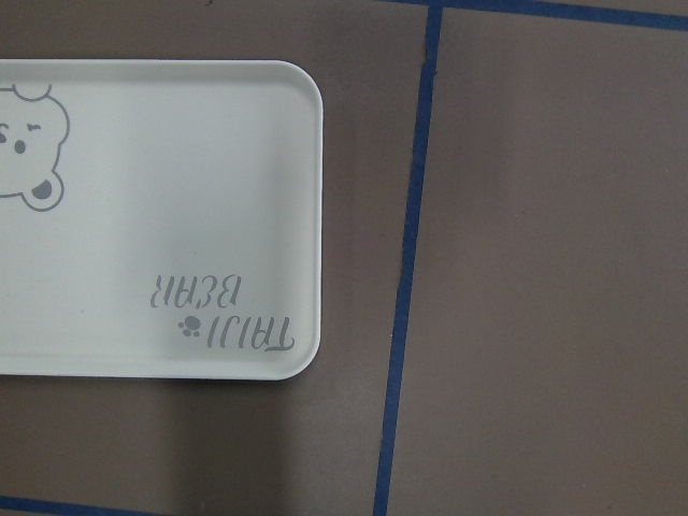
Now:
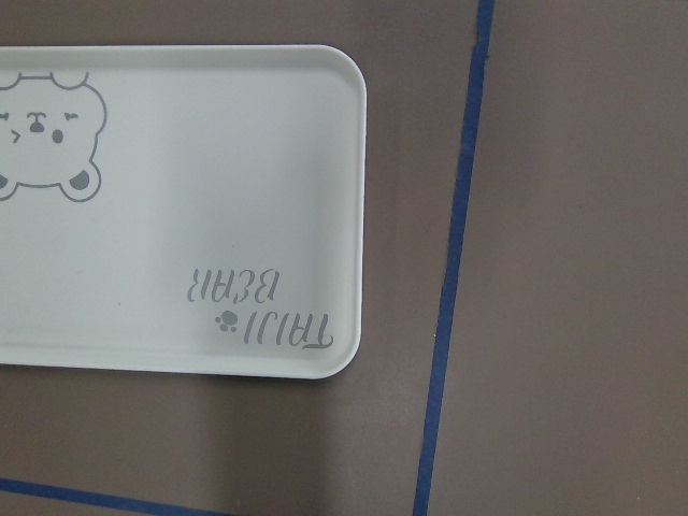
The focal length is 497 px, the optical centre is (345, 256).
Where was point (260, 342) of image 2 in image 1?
[223, 346]
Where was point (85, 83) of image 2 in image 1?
[48, 95]
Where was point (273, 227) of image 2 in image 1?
[235, 234]
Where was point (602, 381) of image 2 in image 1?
[548, 375]
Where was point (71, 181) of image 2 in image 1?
[33, 190]
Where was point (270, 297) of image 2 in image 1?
[232, 302]
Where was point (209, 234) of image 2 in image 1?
[171, 242]
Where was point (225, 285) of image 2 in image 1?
[188, 291]
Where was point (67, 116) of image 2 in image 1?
[29, 127]
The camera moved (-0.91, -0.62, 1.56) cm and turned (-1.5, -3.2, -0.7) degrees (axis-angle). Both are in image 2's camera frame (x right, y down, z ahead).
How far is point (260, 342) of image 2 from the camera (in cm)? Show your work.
In image 1: (223, 346)
Lens distortion: small
With the camera's turn undone = (223, 346) rotated by (1.5, 3.2, 0.7) degrees = (252, 330)
Parallax in y = 330 − 342 = -12 px
Pixels from centre = 330 − 256 = 74 px
Depth = (focal length × move down − pixels from centre × move ahead) / parallax = (497 × (-0.62) − 74 × 1.56) / (-12) = (-308.14 − 115.44) / (-12) = -423.58 / (-12) = 35.3 cm
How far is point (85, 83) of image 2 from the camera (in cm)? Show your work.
In image 1: (48, 95)
Lens distortion: small
With the camera's turn undone = (48, 95) rotated by (1.5, 3.2, 0.7) degrees = (84, 82)
Parallax in x = 84 − 85 = -1 px, too small to triangulate
Estimated depth ≈ 34.8 cm
